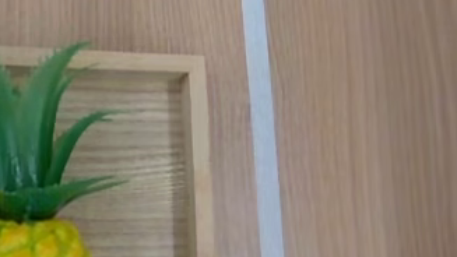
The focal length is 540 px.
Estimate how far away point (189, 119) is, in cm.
23.4
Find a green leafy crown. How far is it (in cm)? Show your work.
Location: (14, 119)
Edges: (24, 220), (32, 71)
Apparent size = √((32 − 24)² + (220 − 71)²) = 149 px
Real size ≈ 5.2 cm
Distance from the camera = focal length × real size ÷ apparent size = 540 × 5.2 ÷ 149 = 18.8 cm
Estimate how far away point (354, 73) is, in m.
0.281
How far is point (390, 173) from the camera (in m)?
0.278
